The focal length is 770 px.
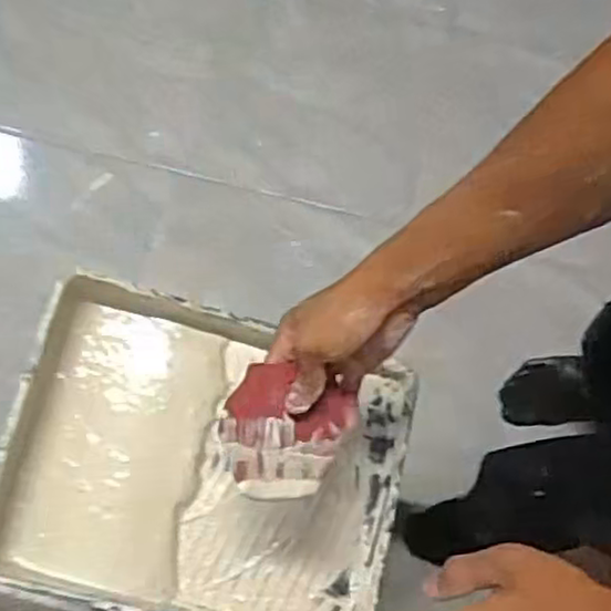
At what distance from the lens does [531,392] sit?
1.199 m

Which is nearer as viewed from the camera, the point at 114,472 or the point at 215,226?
the point at 114,472

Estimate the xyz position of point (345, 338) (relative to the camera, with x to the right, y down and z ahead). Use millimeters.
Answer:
(27, 22, 527)

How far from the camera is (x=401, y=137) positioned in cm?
129.1

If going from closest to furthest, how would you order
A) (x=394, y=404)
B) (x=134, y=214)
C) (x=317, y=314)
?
1. (x=317, y=314)
2. (x=394, y=404)
3. (x=134, y=214)

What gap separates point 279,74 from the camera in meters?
1.328

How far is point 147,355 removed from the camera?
720 mm

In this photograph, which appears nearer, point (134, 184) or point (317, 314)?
point (317, 314)

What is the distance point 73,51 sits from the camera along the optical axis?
129.6cm

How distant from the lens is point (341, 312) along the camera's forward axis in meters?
0.519

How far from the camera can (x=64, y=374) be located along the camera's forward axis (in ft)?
2.281

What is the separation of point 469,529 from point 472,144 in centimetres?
61.4

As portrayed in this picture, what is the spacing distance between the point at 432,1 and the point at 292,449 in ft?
3.405

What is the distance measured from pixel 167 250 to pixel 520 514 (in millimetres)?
646

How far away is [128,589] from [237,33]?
3.303 feet

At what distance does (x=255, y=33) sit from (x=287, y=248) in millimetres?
411

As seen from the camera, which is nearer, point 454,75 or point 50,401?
point 50,401

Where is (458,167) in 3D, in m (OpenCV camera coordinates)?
(0.252, -0.228, 1.279)

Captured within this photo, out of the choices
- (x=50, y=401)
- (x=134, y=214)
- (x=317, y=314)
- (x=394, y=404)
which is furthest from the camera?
(x=134, y=214)

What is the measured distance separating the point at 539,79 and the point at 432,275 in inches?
36.08

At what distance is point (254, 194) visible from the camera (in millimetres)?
1270

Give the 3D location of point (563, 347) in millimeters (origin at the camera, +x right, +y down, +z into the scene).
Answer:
(394, 63, 1199)

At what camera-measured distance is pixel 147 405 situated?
27.97 inches
